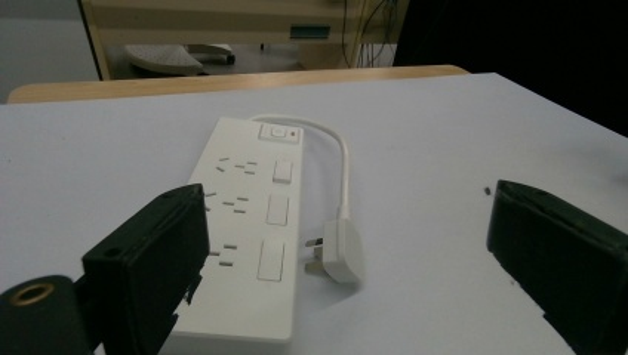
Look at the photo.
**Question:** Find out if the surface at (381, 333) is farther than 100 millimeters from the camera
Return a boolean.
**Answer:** True

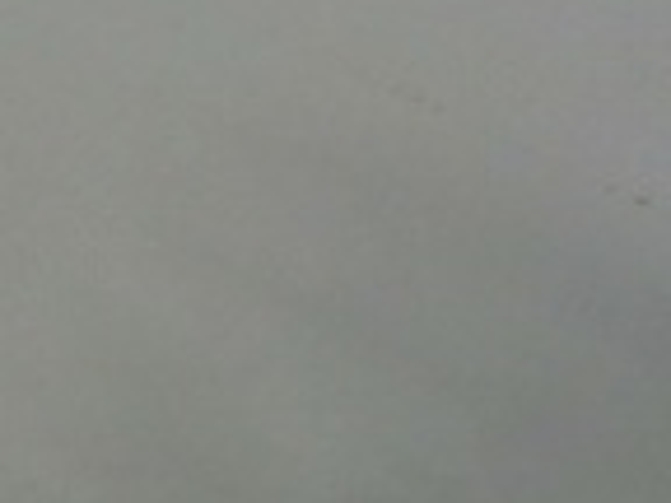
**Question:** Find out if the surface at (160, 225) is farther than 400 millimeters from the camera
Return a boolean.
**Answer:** False

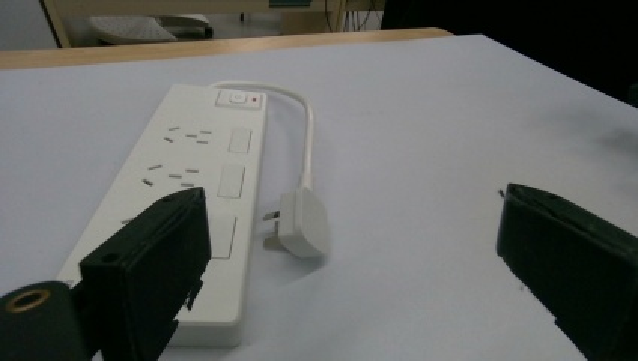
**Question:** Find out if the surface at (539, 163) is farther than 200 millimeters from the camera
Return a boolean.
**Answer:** True

